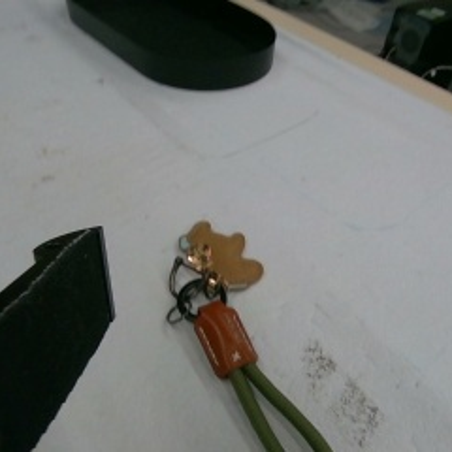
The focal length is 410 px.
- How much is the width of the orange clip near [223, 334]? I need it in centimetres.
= 2
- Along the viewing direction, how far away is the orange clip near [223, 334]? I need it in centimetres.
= 20
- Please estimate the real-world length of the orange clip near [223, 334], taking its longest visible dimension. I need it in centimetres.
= 4
